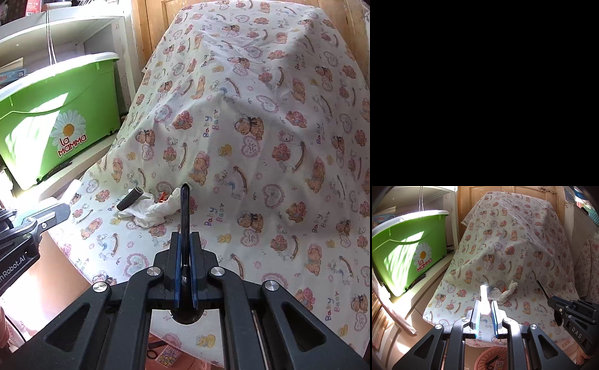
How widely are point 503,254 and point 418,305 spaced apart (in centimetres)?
36.4

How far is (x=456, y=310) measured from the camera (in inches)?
8.81

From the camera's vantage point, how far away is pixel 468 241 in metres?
0.351

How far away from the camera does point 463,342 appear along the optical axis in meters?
0.057

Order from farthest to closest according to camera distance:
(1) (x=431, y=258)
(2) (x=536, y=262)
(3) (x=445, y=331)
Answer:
1. (1) (x=431, y=258)
2. (2) (x=536, y=262)
3. (3) (x=445, y=331)

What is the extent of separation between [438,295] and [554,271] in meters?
0.423

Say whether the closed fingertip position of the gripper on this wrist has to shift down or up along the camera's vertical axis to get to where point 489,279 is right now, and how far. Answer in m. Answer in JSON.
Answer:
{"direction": "up", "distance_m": 0.036}

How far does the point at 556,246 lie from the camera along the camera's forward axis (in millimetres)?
272

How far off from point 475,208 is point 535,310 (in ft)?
1.773

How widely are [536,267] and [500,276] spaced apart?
0.132 m

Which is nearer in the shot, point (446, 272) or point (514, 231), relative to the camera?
point (514, 231)

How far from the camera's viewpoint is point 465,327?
7.3 centimetres

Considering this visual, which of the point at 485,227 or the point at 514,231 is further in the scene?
the point at 485,227

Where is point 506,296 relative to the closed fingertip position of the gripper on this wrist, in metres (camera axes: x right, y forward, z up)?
(0.062, 0.115, -0.013)

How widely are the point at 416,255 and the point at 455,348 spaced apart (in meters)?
0.364

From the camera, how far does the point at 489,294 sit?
258 mm

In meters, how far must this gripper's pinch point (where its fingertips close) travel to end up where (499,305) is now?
0.124

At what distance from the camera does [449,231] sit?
472mm

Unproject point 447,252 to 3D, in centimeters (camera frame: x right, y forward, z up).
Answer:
(-24.4, 50.9, 18.1)

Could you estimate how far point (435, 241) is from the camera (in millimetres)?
352

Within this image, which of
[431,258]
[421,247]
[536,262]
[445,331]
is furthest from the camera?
[431,258]

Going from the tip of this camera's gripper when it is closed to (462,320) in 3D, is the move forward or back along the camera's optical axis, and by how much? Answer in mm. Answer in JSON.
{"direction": "back", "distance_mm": 52}

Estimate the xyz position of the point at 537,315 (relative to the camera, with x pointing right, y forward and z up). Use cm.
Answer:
(15.3, 20.3, -10.0)

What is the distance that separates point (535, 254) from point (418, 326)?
0.520 m

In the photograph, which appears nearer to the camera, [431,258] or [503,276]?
[503,276]

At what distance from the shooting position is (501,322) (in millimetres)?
78

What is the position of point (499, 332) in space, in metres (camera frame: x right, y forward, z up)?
(0.014, 0.068, -0.047)
